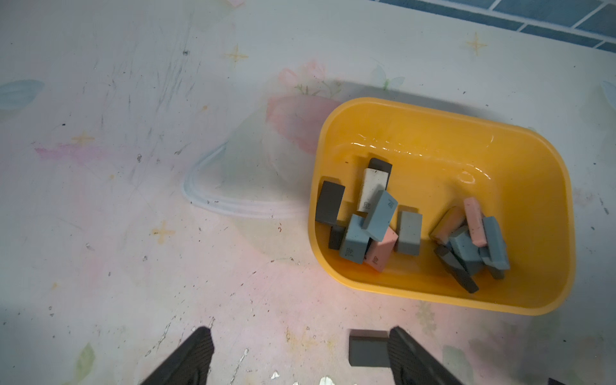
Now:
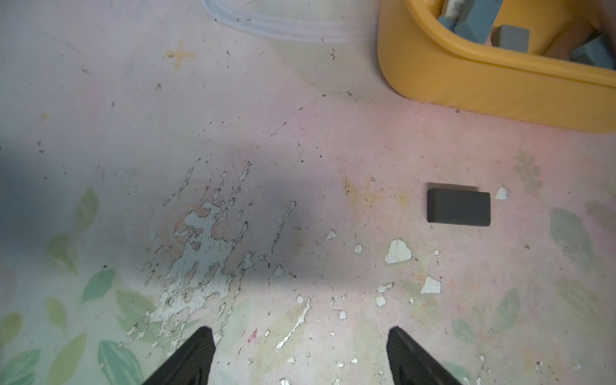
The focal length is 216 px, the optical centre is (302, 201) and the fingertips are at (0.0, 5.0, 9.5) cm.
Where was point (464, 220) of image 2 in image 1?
[374, 365]
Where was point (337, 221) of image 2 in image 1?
[280, 363]
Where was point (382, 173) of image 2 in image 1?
[315, 323]
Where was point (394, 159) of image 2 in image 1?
[325, 311]
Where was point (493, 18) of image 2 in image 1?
[389, 219]
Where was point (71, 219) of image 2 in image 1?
[72, 371]
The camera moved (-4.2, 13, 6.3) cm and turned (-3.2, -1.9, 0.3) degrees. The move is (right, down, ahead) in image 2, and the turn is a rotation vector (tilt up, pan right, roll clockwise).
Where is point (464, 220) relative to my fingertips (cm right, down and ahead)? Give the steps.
In image 1: (374, 365)
Lens distortion: small, but non-square pixels can throw off triangulation
Estimated depth ≈ 16.5 cm
Right of the camera ≈ 12.4 cm
Down from the camera ≈ 1.3 cm
Offset = (right, down, depth) - fingertips = (12.4, 1.3, 16.5) - (0.0, 5.0, 9.5) = (12.4, -3.7, 7.0) cm
Between the fingers? no
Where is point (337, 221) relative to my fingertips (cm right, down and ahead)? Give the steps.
In image 1: (280, 363)
Lens distortion: small, but non-square pixels can throw off triangulation
Estimated depth ≈ 16.8 cm
Right of the camera ≈ 2.7 cm
Down from the camera ≈ 1.4 cm
Offset = (right, down, depth) - fingertips = (2.7, 1.4, 16.8) - (0.0, 5.0, 9.5) = (2.7, -3.6, 7.3) cm
Between the fingers? no
